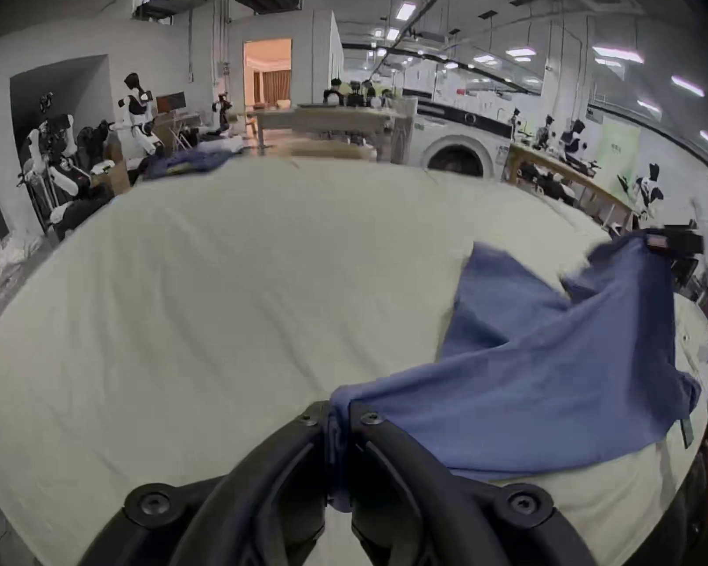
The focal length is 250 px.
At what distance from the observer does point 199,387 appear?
0.177 meters

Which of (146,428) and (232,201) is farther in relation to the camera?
(232,201)

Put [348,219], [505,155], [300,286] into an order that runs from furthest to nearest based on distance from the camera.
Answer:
[505,155] > [348,219] > [300,286]

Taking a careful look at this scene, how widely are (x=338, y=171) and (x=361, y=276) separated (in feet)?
1.613

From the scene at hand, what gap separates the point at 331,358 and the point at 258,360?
68mm

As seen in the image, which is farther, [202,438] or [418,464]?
[202,438]

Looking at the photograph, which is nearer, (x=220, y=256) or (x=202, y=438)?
(x=202, y=438)

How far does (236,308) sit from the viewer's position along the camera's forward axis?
0.818 feet

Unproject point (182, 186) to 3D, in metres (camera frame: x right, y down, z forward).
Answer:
(-0.450, -0.266, 0.533)

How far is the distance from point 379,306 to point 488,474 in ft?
0.657

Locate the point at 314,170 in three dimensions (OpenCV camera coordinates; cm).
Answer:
(-10.8, -32.6, 66.8)

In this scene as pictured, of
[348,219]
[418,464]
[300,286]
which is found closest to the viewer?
[418,464]

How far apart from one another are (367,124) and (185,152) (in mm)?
910

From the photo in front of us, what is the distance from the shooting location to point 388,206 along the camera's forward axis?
50.4cm

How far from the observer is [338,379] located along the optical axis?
0.205m

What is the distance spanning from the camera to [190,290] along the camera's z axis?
0.851 ft

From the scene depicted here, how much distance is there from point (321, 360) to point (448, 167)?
1322 millimetres

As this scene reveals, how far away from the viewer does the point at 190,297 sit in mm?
251

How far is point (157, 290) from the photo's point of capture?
25.1 centimetres

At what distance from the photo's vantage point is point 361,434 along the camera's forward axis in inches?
2.99

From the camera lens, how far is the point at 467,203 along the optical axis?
0.614 meters

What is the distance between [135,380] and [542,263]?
26.21 inches

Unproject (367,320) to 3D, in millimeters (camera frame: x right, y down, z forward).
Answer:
(14, 40, 260)
